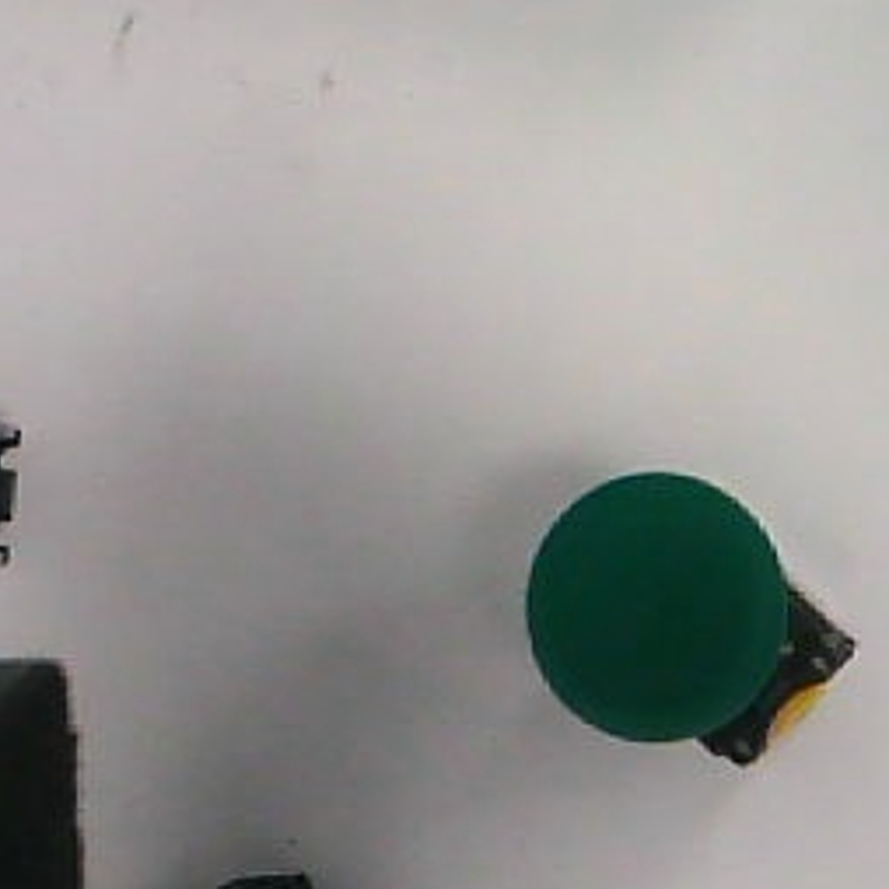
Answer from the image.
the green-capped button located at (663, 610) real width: 0.038 metres.
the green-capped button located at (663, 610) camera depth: 0.242 metres.
